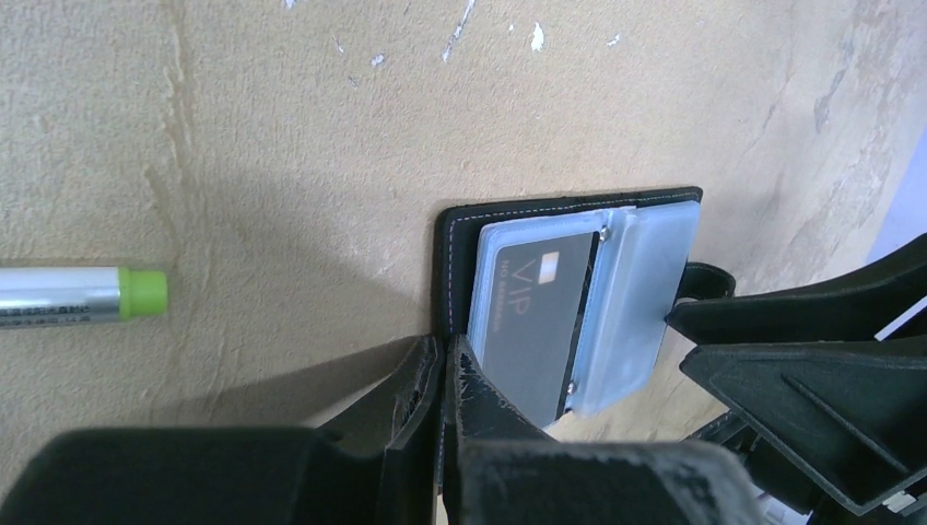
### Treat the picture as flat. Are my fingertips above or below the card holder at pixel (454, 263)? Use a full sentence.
The fingertips appear below the card holder at pixel (454, 263) in the picture.

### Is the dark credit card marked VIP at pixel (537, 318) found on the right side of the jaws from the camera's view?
Yes

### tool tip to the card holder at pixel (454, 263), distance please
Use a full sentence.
Measured at the fingertips, my distance to the card holder at pixel (454, 263) is 2.7 cm.

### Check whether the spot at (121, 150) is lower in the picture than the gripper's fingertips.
No.

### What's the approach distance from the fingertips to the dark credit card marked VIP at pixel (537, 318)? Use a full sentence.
The axial distance from the jaws to the dark credit card marked VIP at pixel (537, 318) is 2.1 cm.

